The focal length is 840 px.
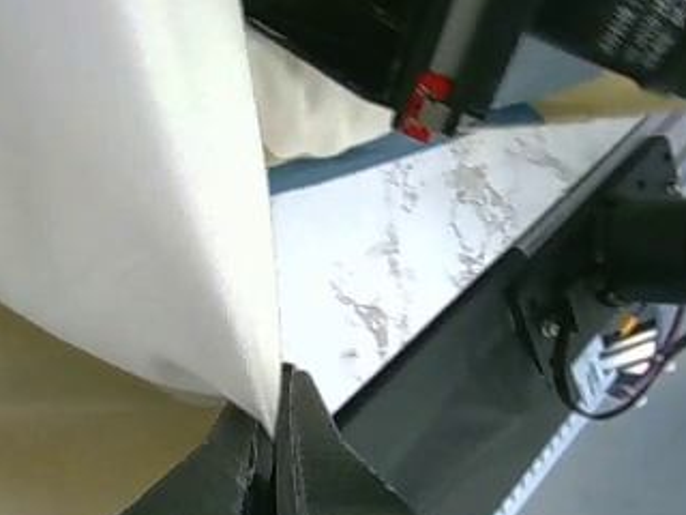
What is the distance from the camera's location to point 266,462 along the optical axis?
0.324 feet

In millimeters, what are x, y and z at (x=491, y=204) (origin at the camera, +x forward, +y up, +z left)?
(459, 28, -79)

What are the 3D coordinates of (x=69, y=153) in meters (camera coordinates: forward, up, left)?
(0.168, 0.021, 0.056)

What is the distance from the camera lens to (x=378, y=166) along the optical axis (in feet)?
1.303

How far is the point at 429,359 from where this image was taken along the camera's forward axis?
0.422 metres

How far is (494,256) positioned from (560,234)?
0.054m

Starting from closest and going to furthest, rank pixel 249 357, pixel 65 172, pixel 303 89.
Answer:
pixel 249 357 → pixel 65 172 → pixel 303 89

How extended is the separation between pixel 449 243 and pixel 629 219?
125 mm

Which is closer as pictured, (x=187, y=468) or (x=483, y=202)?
(x=187, y=468)

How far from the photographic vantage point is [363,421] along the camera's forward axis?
0.390m

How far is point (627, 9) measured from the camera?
186mm

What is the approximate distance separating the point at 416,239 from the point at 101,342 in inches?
10.22

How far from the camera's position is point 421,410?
41.8cm

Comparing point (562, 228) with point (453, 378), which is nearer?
point (453, 378)

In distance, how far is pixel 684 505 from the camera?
625mm

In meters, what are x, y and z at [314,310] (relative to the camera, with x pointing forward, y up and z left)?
(0.370, -0.023, 0.013)

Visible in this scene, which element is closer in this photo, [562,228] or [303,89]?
[303,89]

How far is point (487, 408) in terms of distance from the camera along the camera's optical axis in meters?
0.455

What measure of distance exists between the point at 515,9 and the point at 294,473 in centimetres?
12.6

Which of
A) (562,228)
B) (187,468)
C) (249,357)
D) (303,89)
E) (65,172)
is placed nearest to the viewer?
(187,468)

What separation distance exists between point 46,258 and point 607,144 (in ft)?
1.428

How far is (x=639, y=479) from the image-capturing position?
1.893ft

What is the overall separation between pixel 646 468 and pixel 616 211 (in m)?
0.195
